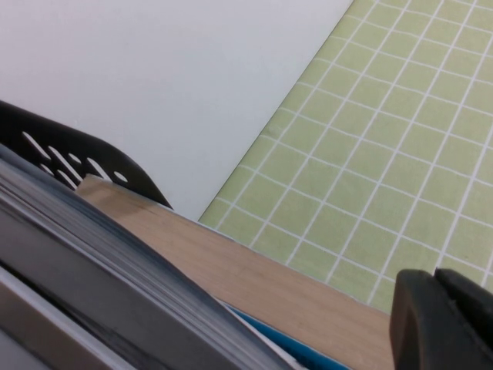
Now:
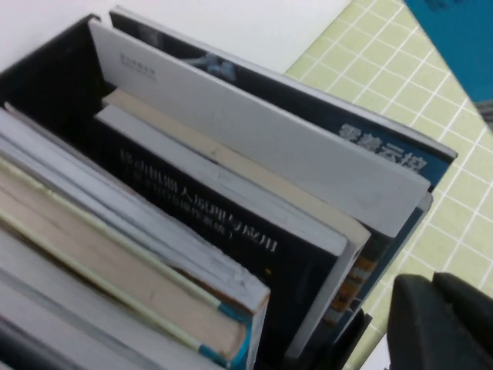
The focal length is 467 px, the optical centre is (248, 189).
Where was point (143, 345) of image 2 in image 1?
out of view
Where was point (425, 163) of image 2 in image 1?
out of view
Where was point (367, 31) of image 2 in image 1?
[370, 38]
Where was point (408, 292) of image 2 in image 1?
on the gripper
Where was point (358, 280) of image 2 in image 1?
out of view
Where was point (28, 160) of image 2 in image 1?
out of view
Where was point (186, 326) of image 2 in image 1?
out of view
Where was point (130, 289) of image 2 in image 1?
out of view
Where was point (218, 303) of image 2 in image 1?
out of view
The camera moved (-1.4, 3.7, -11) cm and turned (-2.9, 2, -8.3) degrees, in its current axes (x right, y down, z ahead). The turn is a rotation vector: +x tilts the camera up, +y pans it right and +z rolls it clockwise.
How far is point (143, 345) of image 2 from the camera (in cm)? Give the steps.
In image 1: out of view, so can't triangulate
Depth by eye ≈ 18.2 cm
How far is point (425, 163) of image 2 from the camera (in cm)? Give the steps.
In image 1: out of view, so can't triangulate
Depth by eye ≈ 23.7 cm
